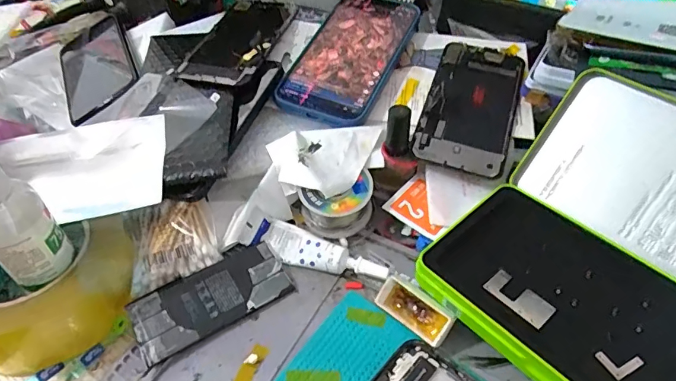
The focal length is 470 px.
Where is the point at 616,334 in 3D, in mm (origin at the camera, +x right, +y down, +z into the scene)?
(158, 82, 268)

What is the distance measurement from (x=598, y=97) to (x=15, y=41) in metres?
0.527

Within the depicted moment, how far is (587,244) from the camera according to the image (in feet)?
1.027

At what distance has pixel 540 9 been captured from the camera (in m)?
0.437

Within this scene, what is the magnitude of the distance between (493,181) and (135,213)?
0.263m

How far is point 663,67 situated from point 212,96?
0.328 m

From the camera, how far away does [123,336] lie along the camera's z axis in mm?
307

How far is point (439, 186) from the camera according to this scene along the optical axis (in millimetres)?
360

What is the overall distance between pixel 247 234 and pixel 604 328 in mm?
232

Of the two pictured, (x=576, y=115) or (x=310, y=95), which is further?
(x=310, y=95)

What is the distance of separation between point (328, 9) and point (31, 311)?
366mm

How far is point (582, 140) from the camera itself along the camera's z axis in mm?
334

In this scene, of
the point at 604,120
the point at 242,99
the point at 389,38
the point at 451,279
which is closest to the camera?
the point at 451,279

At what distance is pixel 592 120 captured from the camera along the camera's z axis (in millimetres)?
332

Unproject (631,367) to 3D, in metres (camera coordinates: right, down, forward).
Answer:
(0.159, 0.095, 0.255)

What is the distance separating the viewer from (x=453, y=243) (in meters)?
0.310

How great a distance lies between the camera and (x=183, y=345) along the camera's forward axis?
29.1cm

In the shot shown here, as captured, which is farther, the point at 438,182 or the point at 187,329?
the point at 438,182

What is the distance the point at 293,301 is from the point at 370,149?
0.422 feet

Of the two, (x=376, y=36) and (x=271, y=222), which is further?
(x=376, y=36)

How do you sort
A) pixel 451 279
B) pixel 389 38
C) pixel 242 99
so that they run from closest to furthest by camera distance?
pixel 451 279 → pixel 242 99 → pixel 389 38

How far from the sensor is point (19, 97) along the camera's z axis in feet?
1.397

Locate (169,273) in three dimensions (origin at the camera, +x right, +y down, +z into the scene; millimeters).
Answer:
(-113, 56, 318)
